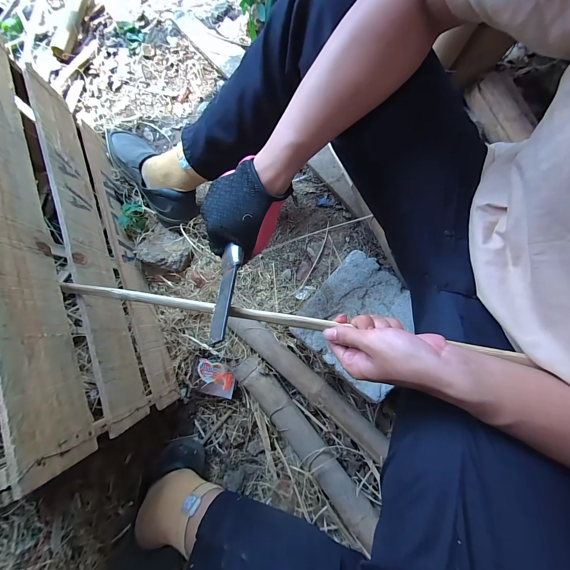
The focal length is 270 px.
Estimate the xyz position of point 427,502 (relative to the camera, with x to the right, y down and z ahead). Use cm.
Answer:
(12.8, 19.3, 24.9)

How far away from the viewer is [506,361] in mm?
269

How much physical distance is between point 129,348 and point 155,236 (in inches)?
10.01

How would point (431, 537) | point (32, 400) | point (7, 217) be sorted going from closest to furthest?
point (431, 537) → point (32, 400) → point (7, 217)

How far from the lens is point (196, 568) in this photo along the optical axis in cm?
34.4

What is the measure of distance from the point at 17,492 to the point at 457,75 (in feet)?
2.68

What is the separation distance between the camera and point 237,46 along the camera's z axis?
2.057 ft

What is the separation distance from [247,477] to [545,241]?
0.61 m

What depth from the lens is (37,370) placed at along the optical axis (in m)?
0.28

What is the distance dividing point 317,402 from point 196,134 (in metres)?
0.53

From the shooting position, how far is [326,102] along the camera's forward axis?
277 millimetres

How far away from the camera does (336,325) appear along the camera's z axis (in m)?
0.31

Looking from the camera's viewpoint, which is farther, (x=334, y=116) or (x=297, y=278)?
(x=297, y=278)

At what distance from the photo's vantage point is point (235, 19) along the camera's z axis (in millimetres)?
652

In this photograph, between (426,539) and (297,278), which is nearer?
(426,539)

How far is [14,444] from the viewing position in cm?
23.6

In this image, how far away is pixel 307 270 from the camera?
59.4 cm

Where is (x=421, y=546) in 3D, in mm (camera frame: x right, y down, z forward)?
(114, 216, 234)

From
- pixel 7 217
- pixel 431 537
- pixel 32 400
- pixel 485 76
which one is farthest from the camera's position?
pixel 485 76

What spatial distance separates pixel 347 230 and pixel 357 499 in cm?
50.8

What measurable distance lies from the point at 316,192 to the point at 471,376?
1.596 feet

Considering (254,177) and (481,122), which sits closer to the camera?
(254,177)

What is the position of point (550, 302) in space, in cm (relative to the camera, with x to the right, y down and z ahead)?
(25.3, 1.5, 25.3)
